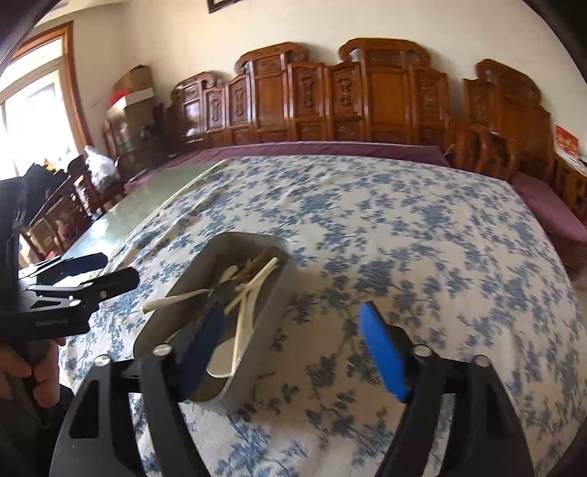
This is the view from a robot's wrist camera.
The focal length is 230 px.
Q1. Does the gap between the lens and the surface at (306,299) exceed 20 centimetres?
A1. yes

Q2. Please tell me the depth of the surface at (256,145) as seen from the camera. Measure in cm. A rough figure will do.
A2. 131 centimetres

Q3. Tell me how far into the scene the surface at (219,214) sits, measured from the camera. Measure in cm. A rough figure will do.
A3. 45 centimetres

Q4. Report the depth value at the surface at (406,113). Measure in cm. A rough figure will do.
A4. 94 centimetres

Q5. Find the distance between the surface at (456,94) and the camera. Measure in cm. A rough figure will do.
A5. 78 centimetres

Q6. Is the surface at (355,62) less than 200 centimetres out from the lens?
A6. yes

